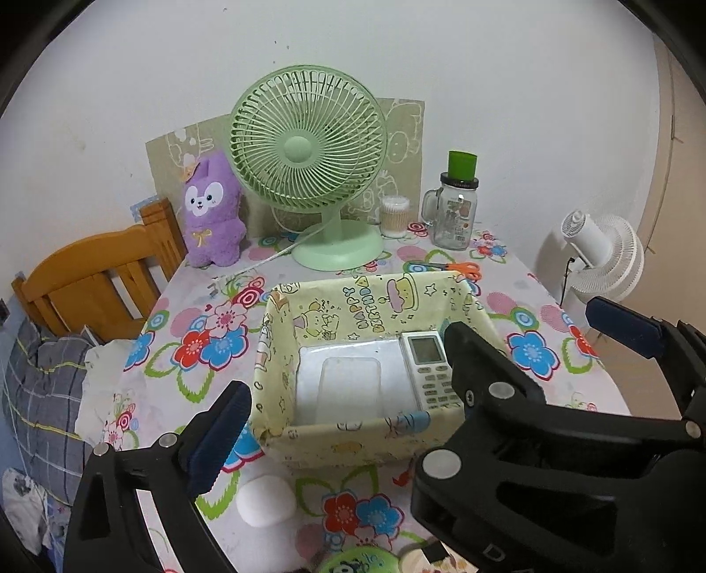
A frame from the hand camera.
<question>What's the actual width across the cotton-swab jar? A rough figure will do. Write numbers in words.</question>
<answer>fifty-seven millimetres</answer>
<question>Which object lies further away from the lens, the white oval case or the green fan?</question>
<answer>the green fan</answer>
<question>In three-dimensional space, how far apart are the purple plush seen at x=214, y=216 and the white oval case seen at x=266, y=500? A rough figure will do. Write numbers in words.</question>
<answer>four hundred fifty-one millimetres</answer>
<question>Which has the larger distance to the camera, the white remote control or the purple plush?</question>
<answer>the purple plush</answer>
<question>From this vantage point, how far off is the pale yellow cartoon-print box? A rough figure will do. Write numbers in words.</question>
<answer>two hundred forty millimetres</answer>
